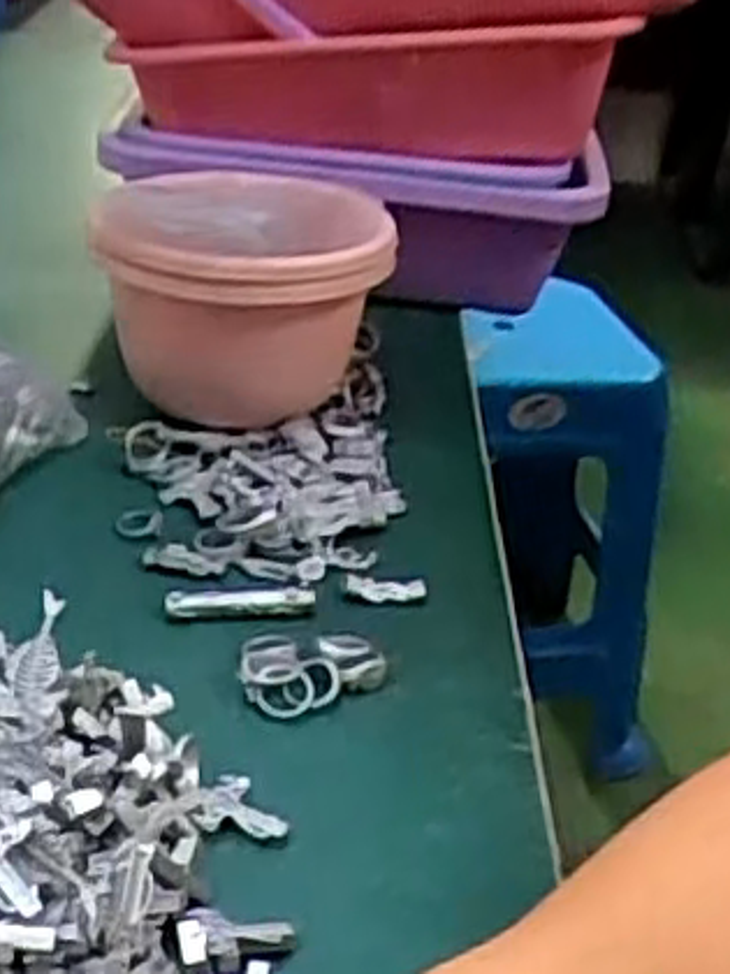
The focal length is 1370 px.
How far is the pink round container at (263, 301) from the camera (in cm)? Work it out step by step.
Endpoints: (89, 241), (400, 241)
Physical size ≈ 14.7 cm
Apparent size = 400 − 89 = 311 px
Depth = focal length × physical size ÷ apparent size = 1370 × 14.7 ÷ 311 = 64.8 cm
